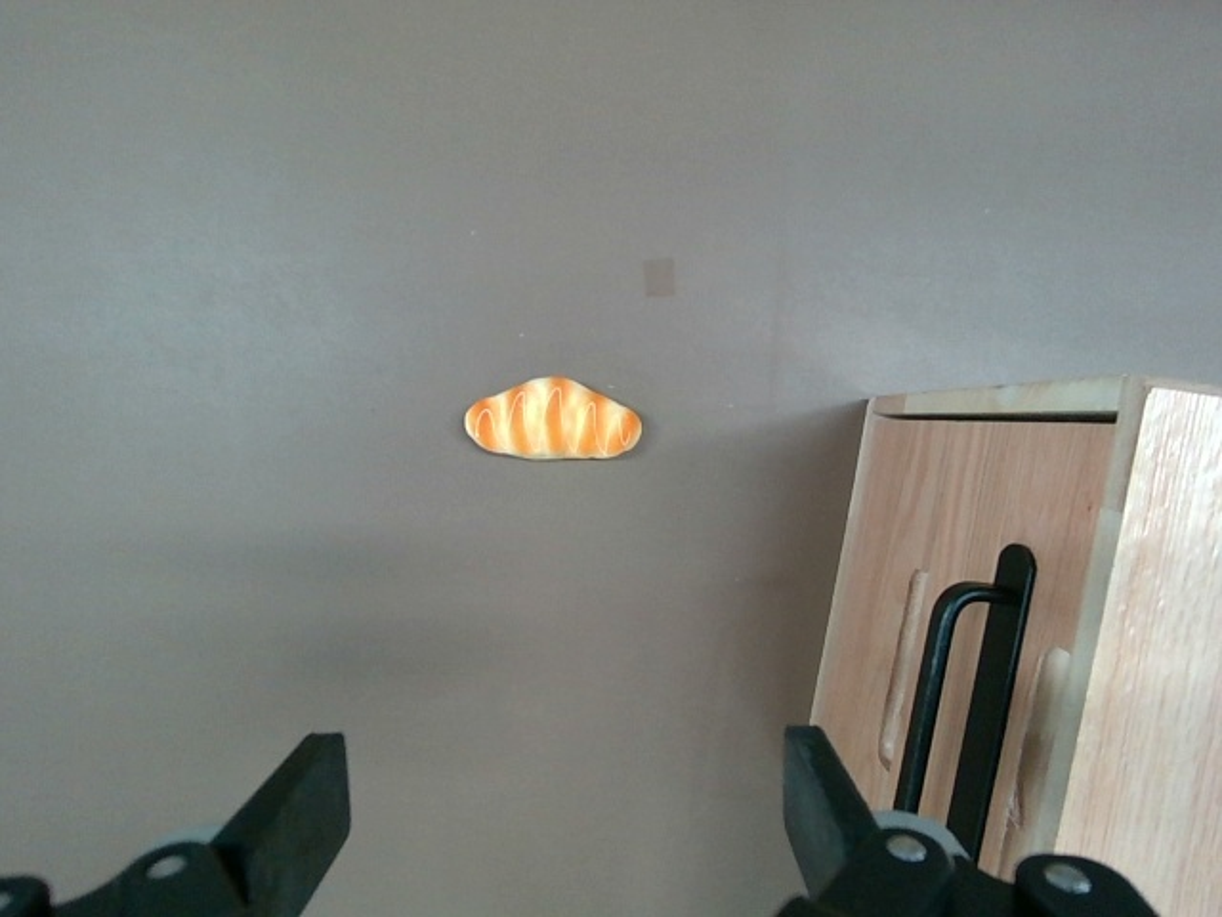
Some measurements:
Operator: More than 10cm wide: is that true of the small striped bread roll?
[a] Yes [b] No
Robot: b
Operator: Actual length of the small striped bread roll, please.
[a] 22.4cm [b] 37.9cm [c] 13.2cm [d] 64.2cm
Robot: c
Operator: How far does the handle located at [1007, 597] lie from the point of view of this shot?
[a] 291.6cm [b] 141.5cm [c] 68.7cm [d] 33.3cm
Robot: d
